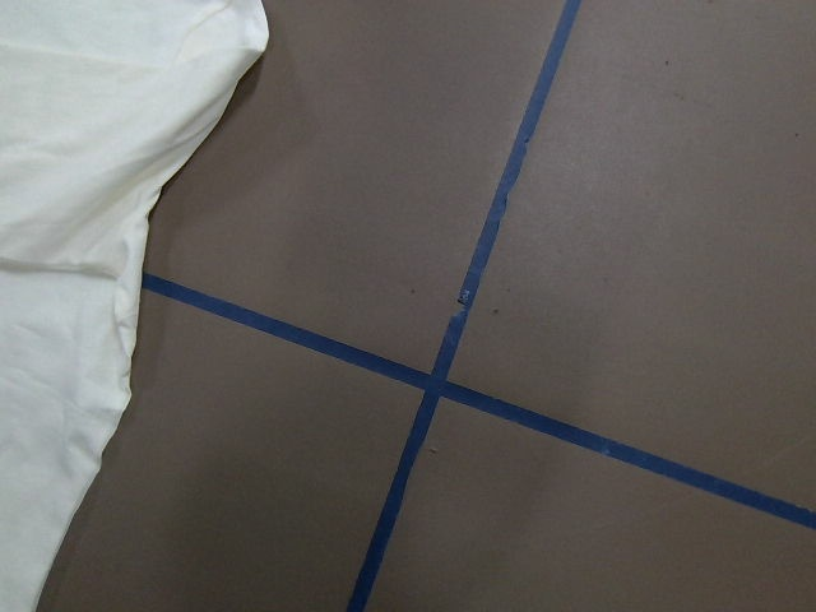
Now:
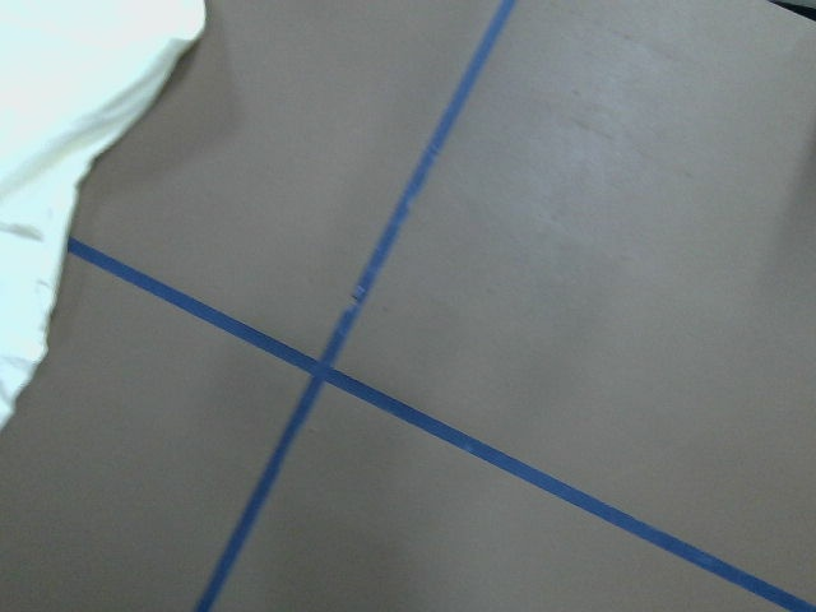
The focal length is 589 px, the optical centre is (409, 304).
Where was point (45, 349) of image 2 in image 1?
[129, 396]
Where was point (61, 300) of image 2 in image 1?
[141, 341]
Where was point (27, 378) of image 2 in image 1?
[112, 429]
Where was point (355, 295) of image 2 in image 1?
[460, 299]
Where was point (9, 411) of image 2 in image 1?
[96, 468]
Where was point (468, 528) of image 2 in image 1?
[623, 543]
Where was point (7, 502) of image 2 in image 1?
[106, 570]
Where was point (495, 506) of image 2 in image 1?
[649, 516]
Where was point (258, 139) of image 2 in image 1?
[334, 147]
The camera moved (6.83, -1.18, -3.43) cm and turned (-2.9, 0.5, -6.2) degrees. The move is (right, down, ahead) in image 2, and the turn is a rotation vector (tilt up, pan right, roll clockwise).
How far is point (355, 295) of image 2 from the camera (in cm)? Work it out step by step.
Match in image 1: (460, 299)
Lens distortion: small
Without the rotation = (460, 299) rotated by (2.9, -0.5, 6.2) degrees = (457, 274)
Parallax in x = 457 − 355 = 102 px
Pixels from centre = 457 − 409 = 48 px
Depth = (focal length × move right − pixels from centre × move ahead) / parallax = (589 × 6.83 − 48 × (-3.43)) / 102 = (4022.87 − (-164.64)) / 102 = 4187.51 / 102 = 41.1 cm
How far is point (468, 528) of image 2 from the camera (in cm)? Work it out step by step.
Match in image 1: (623, 543)
Lens distortion: small
Without the rotation = (623, 543) rotated by (2.9, -0.5, 6.2) degrees = (588, 529)
Parallax in x = 588 − 468 = 120 px
Pixels from centre = 588 − 409 = 179 px
Depth = (focal length × move right − pixels from centre × move ahead) / parallax = (589 × 6.83 − 179 × (-3.43)) / 120 = (4022.87 − (-613.97)) / 120 = 4636.84 / 120 = 38.6 cm
